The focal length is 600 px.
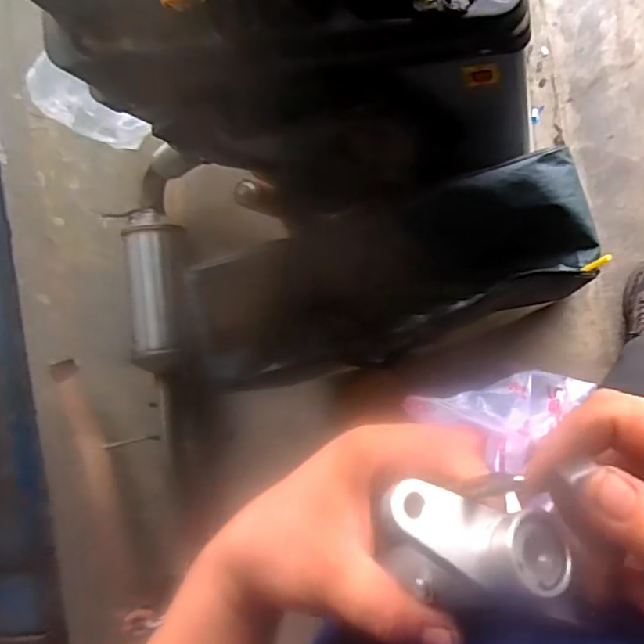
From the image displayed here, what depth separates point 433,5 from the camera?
0.606 meters

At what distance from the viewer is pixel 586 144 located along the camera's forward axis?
1199mm

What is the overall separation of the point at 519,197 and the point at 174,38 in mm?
486

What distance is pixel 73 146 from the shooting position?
1687 mm

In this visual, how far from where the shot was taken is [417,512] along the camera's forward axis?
0.763 feet

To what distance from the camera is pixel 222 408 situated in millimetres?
1445

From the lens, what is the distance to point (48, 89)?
56.68 inches

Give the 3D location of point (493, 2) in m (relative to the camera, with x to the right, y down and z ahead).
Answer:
(0.190, -0.349, 0.609)

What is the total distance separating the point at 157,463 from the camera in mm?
1502

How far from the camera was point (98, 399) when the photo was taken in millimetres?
1612

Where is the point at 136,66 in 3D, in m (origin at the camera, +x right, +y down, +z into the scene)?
(-0.217, -0.319, 0.784)

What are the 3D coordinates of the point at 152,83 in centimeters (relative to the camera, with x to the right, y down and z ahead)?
(-20.6, -31.1, 81.4)

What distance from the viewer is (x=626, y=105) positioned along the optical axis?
116.1cm

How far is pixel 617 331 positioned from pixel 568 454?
1.105m

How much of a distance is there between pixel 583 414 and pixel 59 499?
1.684m
